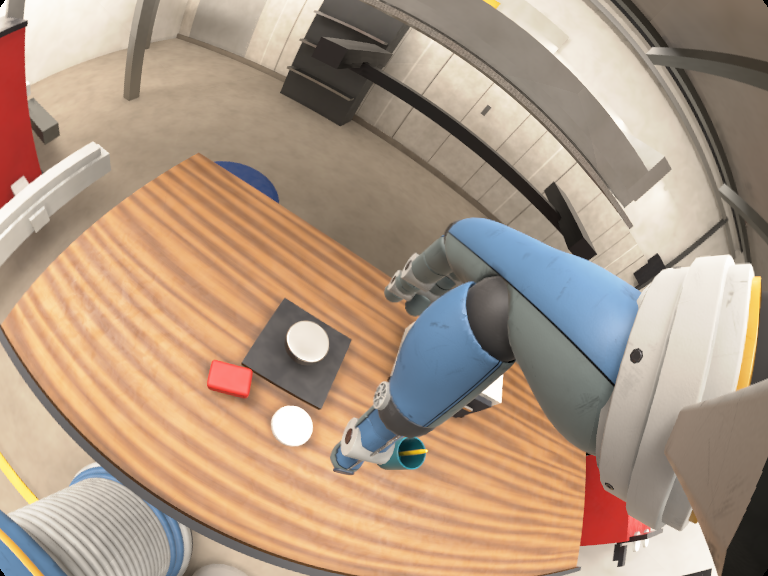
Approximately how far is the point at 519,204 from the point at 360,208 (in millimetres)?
2493

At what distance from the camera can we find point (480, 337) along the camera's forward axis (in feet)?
0.359

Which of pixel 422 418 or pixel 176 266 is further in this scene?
pixel 176 266

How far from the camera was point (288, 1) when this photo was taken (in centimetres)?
233.9

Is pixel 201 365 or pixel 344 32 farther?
pixel 344 32

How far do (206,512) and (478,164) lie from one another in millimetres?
4082

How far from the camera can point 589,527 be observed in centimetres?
82.7

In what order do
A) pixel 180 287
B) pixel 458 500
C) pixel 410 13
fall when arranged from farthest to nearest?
pixel 410 13 > pixel 458 500 > pixel 180 287

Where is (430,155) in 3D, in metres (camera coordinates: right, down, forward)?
(0.633, -1.804, 3.589)

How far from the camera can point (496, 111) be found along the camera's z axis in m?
2.903

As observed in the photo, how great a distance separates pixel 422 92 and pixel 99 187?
353.1 centimetres

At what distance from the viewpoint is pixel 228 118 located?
2.238 m

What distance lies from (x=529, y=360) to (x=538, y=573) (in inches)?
47.59

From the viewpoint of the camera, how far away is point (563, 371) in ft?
0.231

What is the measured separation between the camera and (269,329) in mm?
616

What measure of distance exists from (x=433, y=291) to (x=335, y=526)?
0.547 metres

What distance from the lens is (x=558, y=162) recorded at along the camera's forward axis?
305.1 centimetres

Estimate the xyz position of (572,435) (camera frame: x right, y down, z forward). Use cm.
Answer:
(6.3, 4.9, 7.2)

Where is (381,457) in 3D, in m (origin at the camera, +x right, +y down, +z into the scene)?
(-0.002, 0.115, 0.171)

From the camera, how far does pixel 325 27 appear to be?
229.5 centimetres

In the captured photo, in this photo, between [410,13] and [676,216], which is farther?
[676,216]

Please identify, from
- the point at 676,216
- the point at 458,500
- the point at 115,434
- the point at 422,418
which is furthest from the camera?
the point at 676,216

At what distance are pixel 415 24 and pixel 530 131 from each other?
2549 millimetres
